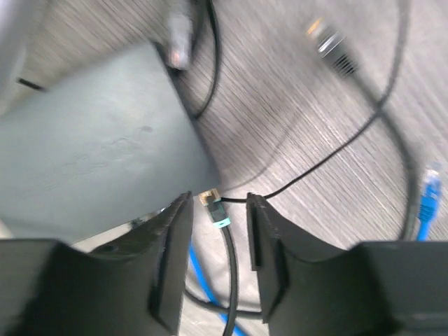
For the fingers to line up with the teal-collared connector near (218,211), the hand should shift two millimetres to the left.
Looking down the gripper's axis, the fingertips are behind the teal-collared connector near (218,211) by twenty-five millimetres.
